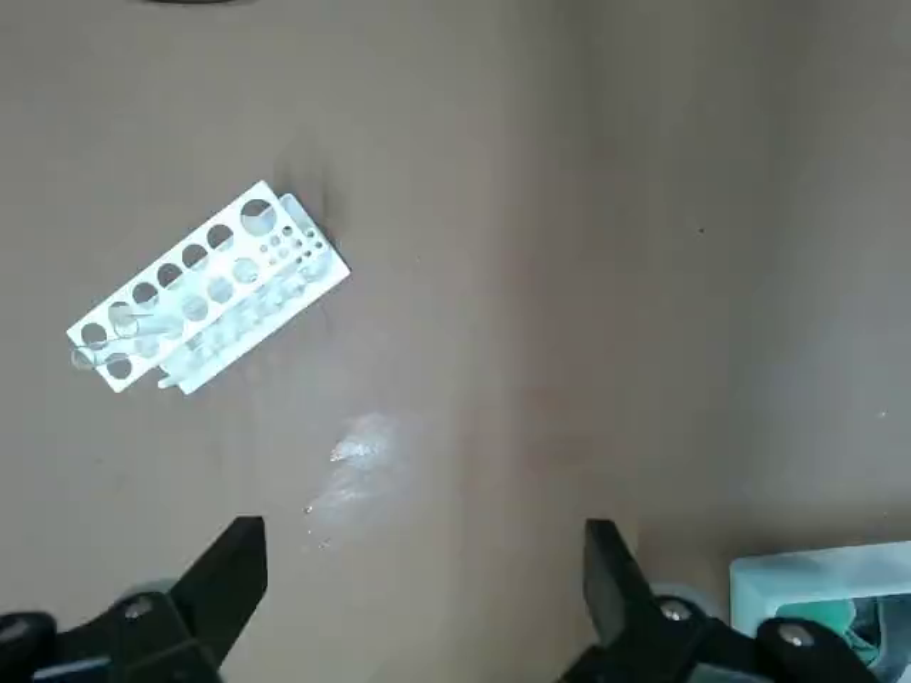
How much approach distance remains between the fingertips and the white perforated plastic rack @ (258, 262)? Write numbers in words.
thirteen inches

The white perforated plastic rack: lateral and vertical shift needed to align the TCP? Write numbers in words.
left seven inches; up three inches

